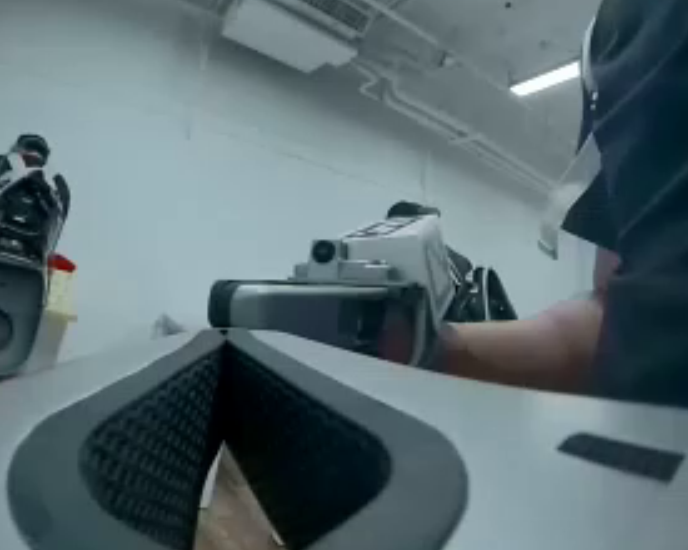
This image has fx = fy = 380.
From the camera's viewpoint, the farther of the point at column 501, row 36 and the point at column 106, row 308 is the point at column 501, row 36.
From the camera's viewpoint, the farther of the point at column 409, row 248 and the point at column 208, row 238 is the point at column 208, row 238.
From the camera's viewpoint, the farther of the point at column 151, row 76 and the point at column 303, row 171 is the point at column 303, row 171.
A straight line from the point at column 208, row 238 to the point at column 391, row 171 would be 1.95m long.
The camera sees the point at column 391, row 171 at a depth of 3.66m.
